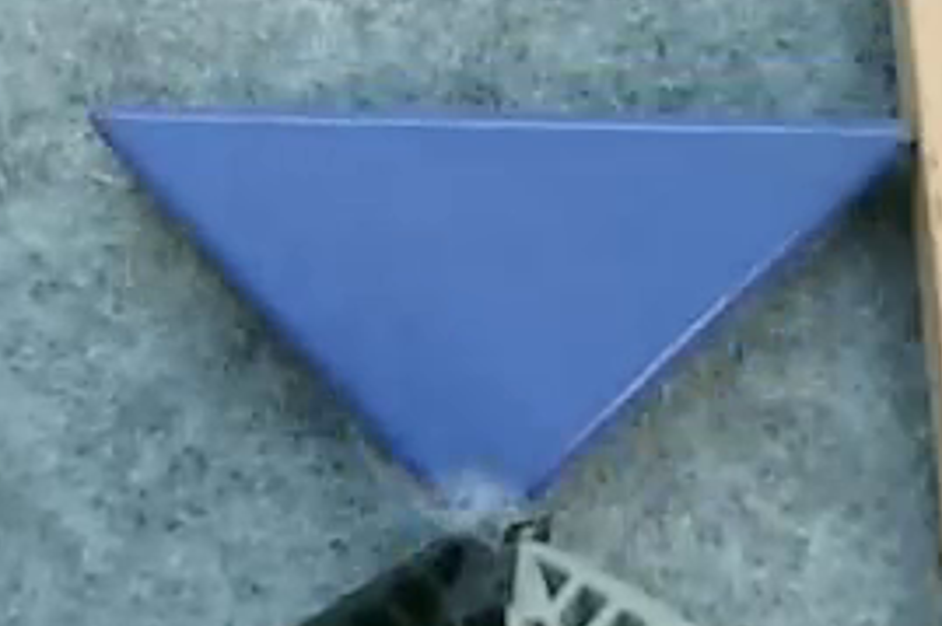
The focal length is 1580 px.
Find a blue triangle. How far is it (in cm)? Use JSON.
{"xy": [485, 274], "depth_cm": 12.4}
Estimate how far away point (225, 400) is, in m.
0.128
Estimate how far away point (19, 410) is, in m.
0.129
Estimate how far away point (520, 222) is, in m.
0.124
